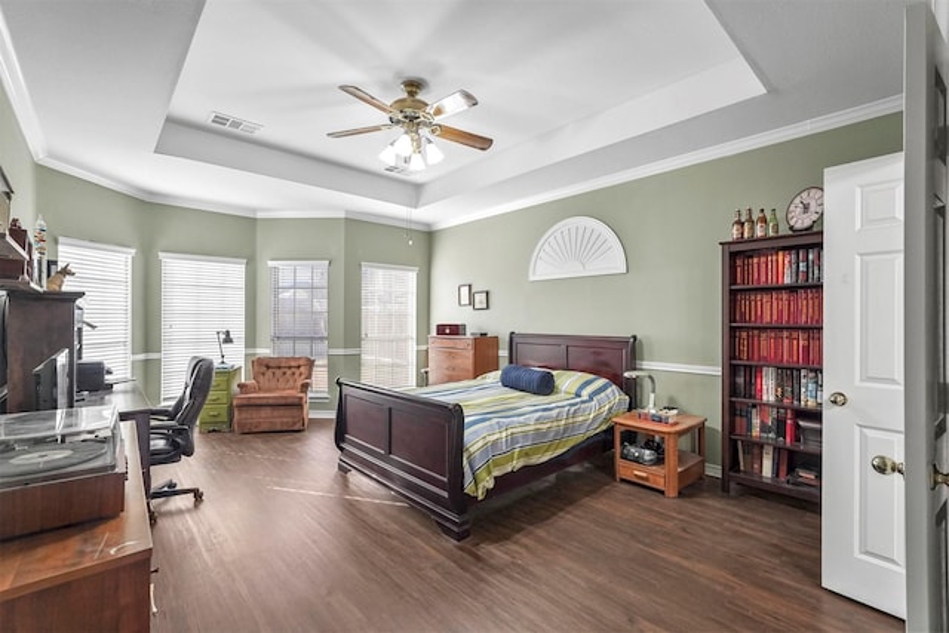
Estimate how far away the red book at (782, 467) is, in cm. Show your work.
Opposite edges: (783, 449), (781, 480)
Physical span ≈ 22.4 cm
Span in pixels = √((783 - 781)² + (480 - 449)²) = 31 px
Focal length ≈ 450 px
Depth = focal length · physical span / span in pixels = 450 · 22.4 / 31 = 325.2 cm
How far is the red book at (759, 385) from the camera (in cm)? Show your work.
Opposite edges: (759, 368), (759, 399)
Physical span ≈ 23.5 cm
Span in pixels = 399 - 368 = 31 px
Depth = focal length · physical span / span in pixels = 450 · 23.5 / 31 = 341.1 cm
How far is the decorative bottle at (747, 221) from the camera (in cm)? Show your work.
Opposite edges: (748, 207), (748, 239)
Physical span ≈ 23.9 cm
Span in pixels = 239 - 207 = 32 px
Depth = focal length · physical span / span in pixels = 450 · 23.9 / 32 = 336.1 cm
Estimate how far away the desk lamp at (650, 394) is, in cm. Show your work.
Opposite edges: (628, 370), (655, 410)
Physical span ≈ 42.8 cm
Span in pixels = √((655 - 628)² + (410 - 370)²) = 48 px
Depth = focal length · physical span / span in pixels = 450 · 42.8 / 48 = 401.2 cm
